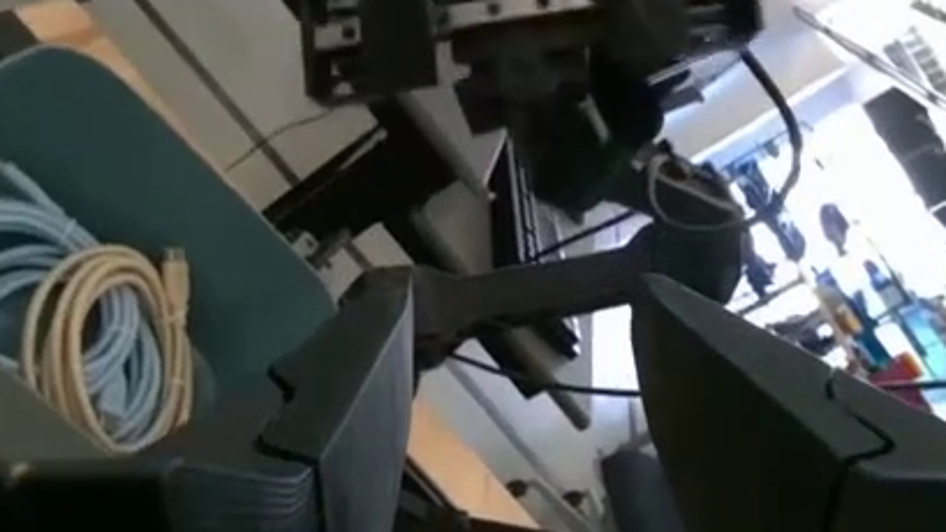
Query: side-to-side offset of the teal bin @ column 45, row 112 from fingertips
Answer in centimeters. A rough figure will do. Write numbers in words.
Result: left: twenty-seven centimetres
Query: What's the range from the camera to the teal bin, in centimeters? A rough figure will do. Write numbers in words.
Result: forty-seven centimetres
